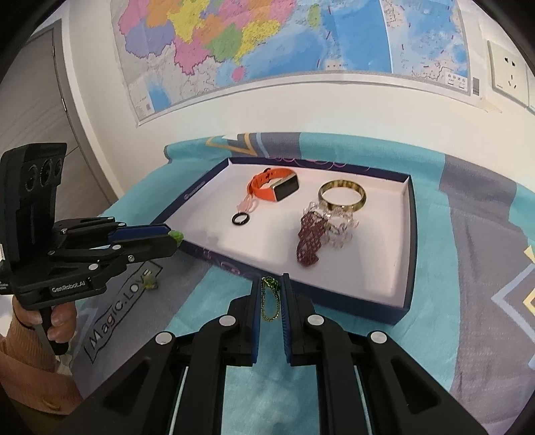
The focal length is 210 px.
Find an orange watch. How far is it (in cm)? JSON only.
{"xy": [288, 183], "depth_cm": 26.1}
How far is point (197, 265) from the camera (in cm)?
21.8
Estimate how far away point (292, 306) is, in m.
0.090
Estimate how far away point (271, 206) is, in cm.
26.1
